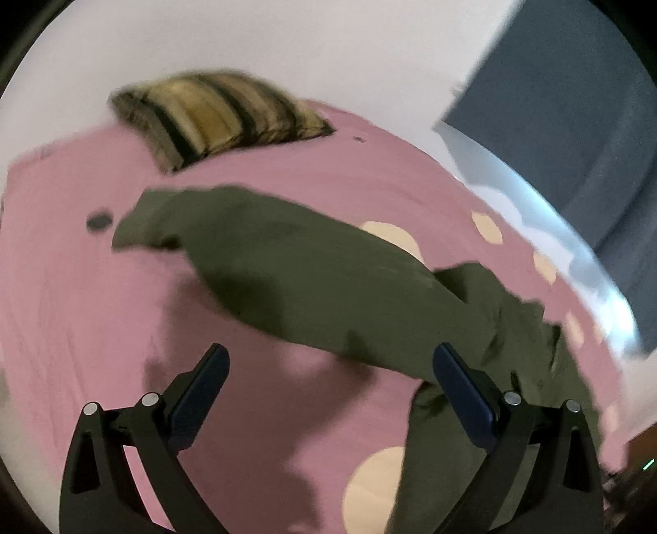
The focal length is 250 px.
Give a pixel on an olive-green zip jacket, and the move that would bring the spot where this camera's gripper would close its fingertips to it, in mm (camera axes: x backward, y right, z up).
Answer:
(312, 279), offset (-94, -17, 32)

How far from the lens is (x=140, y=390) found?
12.2cm

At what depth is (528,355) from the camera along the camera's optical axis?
0.902 feet

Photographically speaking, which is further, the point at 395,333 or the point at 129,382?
the point at 395,333

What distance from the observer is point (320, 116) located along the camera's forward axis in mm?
491

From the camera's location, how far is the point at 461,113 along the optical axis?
0.60 m

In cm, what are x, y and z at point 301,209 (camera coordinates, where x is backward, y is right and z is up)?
(-28.2, -3.5, 7.5)

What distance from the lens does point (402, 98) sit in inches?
27.60

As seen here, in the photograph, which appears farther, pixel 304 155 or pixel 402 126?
pixel 402 126

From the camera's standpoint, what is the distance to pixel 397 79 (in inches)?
26.22

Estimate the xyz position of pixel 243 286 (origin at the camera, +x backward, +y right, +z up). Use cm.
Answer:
(-19.6, -7.1, -0.9)

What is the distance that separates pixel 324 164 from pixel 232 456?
0.42 m

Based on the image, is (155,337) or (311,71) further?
(311,71)

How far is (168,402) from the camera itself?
6.3cm

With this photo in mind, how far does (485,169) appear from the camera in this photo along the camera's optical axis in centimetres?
69.5

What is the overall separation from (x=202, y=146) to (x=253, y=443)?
360 mm

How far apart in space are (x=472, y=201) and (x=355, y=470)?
0.62 meters

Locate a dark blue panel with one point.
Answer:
[575, 123]

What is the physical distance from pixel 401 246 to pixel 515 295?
23.1 cm
